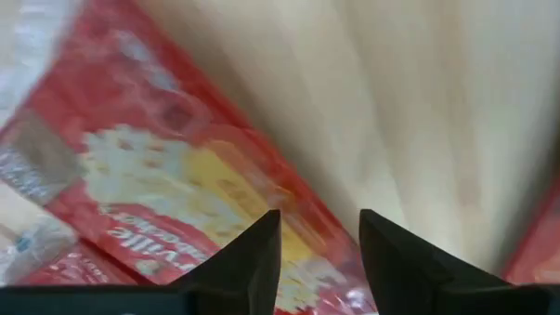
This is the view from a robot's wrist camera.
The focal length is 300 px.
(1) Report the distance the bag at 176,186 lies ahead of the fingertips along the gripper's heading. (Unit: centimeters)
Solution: 2.0 cm
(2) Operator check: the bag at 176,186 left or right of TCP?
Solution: left
